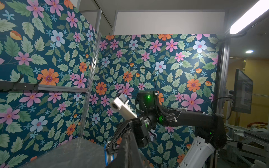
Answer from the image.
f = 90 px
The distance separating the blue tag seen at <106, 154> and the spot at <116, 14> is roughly 45.8 inches.
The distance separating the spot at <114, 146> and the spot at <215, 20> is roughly 44.4 inches.
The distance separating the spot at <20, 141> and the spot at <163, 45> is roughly 42.2 inches.
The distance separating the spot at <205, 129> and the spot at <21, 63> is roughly 35.7 inches.
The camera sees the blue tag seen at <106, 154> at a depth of 8.5 inches.
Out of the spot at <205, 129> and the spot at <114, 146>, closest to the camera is the spot at <114, 146>.
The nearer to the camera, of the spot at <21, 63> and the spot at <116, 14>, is the spot at <21, 63>.
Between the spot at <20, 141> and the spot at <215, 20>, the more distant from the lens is the spot at <215, 20>.
